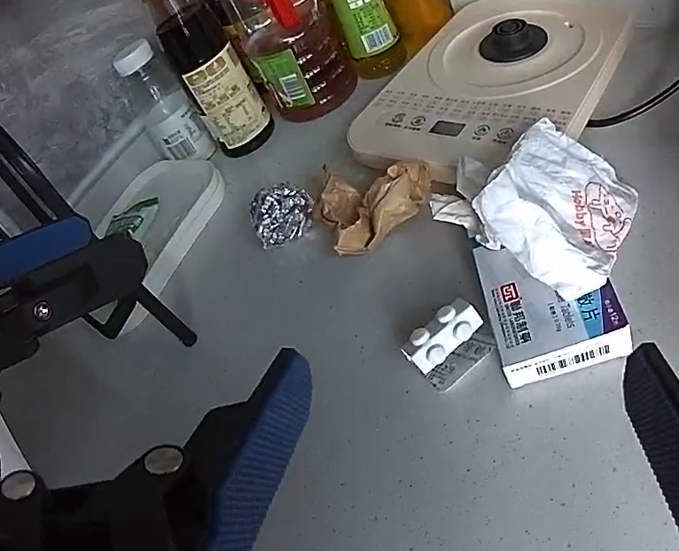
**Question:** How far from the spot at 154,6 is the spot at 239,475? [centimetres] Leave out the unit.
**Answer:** 43.5

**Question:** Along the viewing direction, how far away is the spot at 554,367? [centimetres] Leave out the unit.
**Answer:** 24.6

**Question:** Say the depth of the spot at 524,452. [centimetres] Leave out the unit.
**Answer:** 24.0

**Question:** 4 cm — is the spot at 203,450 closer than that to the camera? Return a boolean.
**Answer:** false

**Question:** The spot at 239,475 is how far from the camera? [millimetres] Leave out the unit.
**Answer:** 82

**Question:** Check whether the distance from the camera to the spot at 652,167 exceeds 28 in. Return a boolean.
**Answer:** false

